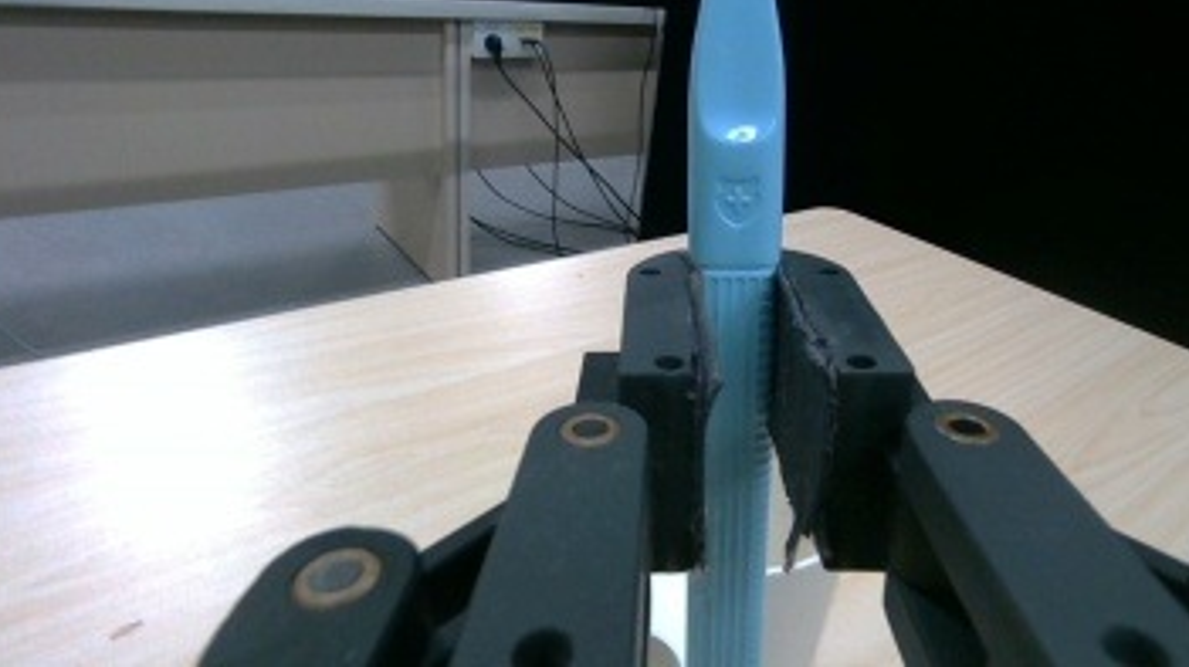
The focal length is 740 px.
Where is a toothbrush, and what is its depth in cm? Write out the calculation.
Location: (736, 72)
Opposite edges: (696, 260), (777, 260)
Size in pixels = 777 − 696 = 81 px
True size ≈ 1.0 cm
Distance from the camera = focal length × true size / size in pixels = 740 × 1.0 / 81 = 9.1 cm
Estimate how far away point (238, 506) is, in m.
0.29
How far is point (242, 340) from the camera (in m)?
0.40
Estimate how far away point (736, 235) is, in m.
0.09
